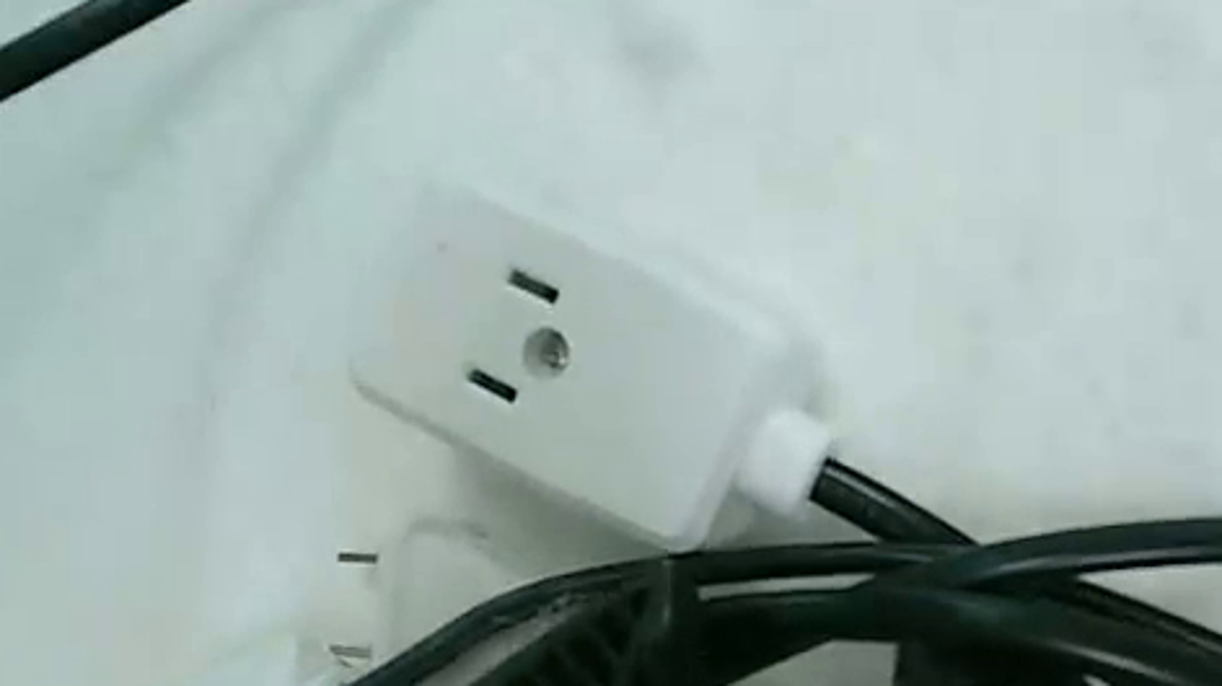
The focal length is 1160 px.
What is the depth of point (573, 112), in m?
0.147
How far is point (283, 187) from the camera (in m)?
0.168
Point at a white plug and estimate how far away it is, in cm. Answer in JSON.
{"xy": [627, 387], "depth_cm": 12.2}
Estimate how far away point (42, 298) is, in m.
0.192
